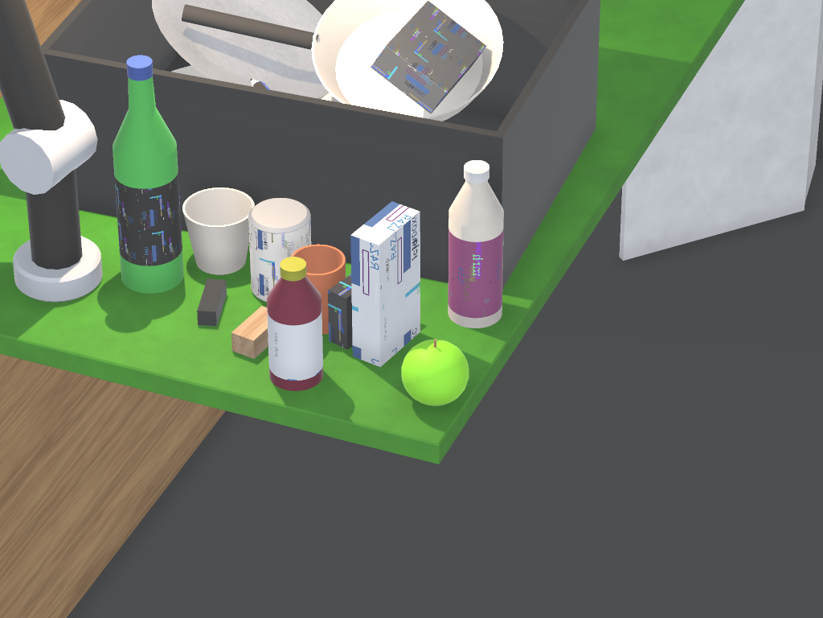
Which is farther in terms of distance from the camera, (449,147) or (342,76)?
(342,76)

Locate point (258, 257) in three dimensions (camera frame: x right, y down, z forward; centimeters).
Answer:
(-18.2, -6.1, 368.0)

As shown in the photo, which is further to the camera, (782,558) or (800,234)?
(800,234)

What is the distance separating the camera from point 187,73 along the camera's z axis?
4.00m

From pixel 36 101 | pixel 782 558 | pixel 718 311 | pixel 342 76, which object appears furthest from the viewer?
pixel 718 311

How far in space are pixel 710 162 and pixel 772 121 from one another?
13.5cm

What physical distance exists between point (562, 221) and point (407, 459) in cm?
121.8

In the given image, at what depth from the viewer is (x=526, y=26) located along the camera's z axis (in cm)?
397.5

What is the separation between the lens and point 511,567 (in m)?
4.78

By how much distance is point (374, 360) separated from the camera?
3606 mm

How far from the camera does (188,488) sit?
16.230ft

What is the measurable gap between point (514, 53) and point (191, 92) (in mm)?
493

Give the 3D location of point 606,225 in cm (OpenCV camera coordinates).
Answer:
(35.1, -15.0, 556.6)

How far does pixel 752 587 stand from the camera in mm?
4741

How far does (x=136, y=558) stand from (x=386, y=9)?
4.006 ft

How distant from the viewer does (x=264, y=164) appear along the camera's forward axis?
3744mm

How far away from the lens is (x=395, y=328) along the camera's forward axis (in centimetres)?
360.5
